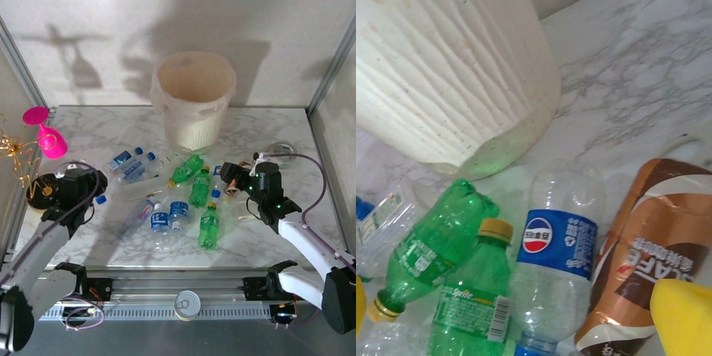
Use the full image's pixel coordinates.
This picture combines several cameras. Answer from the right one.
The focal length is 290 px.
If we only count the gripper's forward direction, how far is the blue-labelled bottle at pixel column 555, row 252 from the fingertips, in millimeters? 93 millimeters ahead.
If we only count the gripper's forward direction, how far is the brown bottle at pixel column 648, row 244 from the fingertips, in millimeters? 71 millimeters ahead.
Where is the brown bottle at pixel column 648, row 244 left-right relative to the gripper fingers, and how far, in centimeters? It comes to 8.2 centimeters to the right.
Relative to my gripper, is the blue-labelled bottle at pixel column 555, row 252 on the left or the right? The answer is right.
